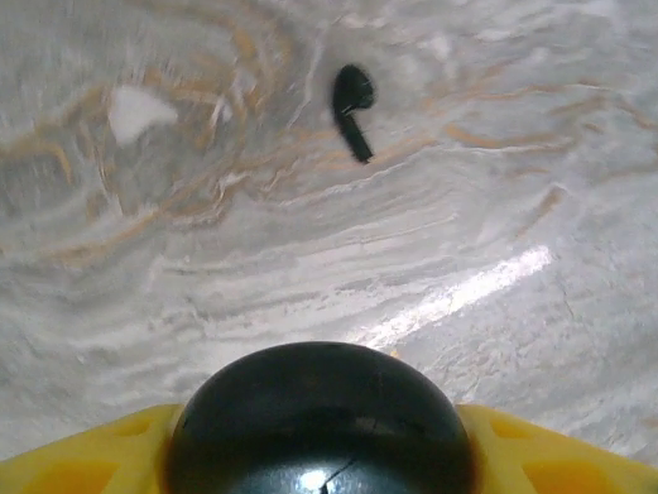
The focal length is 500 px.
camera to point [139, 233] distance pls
Around 17.0 cm.
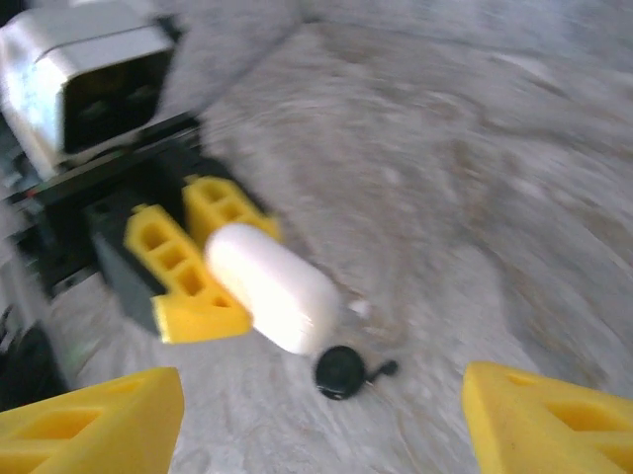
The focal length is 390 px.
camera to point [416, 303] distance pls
Around 38.0 cm.
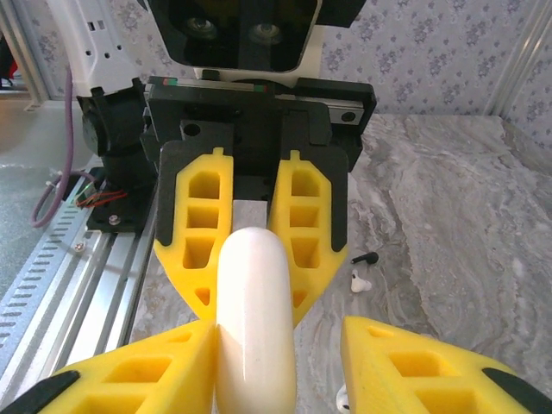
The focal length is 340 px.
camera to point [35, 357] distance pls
Around 30.1 cm.
